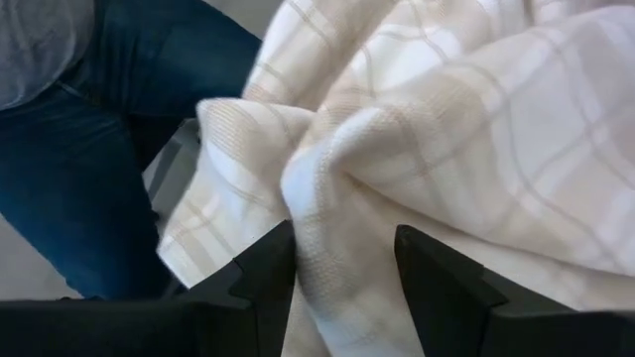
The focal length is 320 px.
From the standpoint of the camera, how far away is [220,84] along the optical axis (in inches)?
21.54

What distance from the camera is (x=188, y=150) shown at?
105.1 centimetres

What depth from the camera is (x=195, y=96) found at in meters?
0.565

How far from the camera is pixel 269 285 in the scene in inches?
2.64

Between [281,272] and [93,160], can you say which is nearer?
[281,272]

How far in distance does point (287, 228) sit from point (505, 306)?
0.195 feet

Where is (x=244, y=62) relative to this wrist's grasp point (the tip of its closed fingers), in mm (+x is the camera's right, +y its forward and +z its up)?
(-135, 434, 219)

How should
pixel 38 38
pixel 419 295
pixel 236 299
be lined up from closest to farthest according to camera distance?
1. pixel 236 299
2. pixel 419 295
3. pixel 38 38

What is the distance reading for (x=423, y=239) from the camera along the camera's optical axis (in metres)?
0.091

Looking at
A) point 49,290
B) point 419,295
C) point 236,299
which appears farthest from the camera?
point 49,290

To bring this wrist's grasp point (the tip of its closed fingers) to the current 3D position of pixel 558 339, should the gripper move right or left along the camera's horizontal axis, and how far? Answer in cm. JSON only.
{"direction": "right", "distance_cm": 2.3}

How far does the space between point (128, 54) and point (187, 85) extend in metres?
0.105

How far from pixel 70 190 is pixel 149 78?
0.223m

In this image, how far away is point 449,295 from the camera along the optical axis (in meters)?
0.071

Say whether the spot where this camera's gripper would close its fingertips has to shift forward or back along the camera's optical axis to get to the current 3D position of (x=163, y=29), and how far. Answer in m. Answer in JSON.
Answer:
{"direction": "forward", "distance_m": 0.426}

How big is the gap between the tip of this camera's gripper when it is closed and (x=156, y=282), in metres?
0.606

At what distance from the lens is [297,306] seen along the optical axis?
11.9cm

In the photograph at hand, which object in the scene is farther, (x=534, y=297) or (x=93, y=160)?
(x=93, y=160)

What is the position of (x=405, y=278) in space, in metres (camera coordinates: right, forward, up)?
(0.026, 0.096, -0.029)

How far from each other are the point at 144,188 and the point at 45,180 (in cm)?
14.9

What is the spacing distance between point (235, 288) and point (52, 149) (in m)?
0.612

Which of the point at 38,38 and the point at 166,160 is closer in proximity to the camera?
the point at 38,38

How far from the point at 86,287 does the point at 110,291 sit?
0.116ft

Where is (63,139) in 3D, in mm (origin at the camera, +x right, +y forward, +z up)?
(-415, 517, 68)

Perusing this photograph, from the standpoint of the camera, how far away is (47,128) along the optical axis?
0.510 m

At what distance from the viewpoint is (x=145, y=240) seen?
58.3cm

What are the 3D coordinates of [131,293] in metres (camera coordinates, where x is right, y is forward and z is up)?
(-0.322, 0.550, -0.195)
